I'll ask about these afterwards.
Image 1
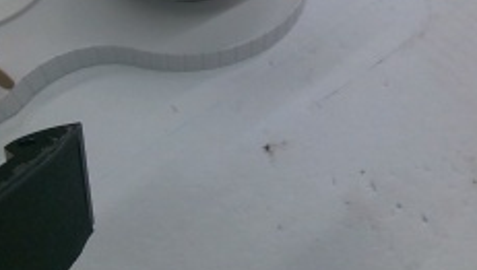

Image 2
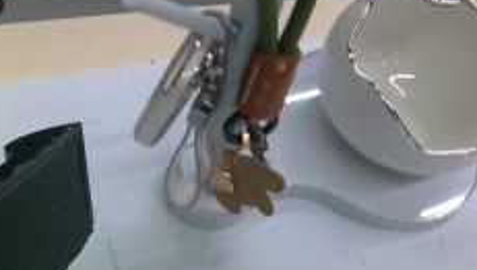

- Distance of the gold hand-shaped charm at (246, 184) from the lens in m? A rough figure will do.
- Around 0.24 m.
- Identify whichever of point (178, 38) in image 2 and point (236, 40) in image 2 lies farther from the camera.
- My answer is point (178, 38) in image 2.
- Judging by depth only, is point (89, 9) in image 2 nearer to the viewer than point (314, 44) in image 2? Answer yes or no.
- No
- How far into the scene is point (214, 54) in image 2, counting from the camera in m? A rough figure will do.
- About 0.18 m from the camera.
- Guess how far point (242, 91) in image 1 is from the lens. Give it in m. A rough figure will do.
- 0.26 m, roughly.
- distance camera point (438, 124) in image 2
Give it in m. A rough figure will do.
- The camera is 0.32 m from point (438, 124) in image 2.
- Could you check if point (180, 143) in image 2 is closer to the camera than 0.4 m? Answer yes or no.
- Yes
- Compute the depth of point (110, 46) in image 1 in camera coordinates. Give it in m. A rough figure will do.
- That's 0.26 m.
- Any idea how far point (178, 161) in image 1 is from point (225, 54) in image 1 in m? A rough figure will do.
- I get 0.07 m.
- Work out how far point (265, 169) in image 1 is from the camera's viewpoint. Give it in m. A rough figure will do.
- Point (265, 169) in image 1 sits about 0.24 m away.
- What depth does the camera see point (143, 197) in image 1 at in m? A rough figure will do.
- Somewhere near 0.23 m.
